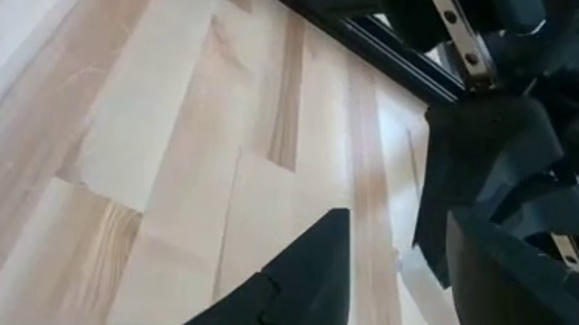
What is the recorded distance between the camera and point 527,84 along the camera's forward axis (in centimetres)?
19.3

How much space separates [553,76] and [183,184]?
0.648 ft

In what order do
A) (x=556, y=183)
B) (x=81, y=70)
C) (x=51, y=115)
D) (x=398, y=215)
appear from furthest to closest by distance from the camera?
(x=398, y=215)
(x=81, y=70)
(x=51, y=115)
(x=556, y=183)

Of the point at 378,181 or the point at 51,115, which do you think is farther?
the point at 378,181

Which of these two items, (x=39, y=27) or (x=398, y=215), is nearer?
(x=39, y=27)

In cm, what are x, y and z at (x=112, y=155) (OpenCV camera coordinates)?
(-9.0, -0.4, 27.3)

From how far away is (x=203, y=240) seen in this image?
275mm

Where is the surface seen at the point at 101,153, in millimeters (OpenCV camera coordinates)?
(-94, -5, 270)

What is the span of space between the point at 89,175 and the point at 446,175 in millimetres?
171

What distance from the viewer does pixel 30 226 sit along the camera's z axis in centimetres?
22.8

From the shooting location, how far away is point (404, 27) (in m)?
0.21

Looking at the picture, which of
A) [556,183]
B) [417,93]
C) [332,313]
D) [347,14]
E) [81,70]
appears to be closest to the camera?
[332,313]

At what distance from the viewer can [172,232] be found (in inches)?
10.47

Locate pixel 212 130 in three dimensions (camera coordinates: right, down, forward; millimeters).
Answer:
(-48, -20, 329)

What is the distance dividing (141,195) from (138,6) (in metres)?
0.16

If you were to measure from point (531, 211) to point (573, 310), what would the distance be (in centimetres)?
15.6

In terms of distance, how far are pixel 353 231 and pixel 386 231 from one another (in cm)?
3.6

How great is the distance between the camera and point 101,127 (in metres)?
0.28

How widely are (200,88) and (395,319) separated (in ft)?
0.66

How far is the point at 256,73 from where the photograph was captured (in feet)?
1.30

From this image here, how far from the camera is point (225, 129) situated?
337 millimetres

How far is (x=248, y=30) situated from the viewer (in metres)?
0.43
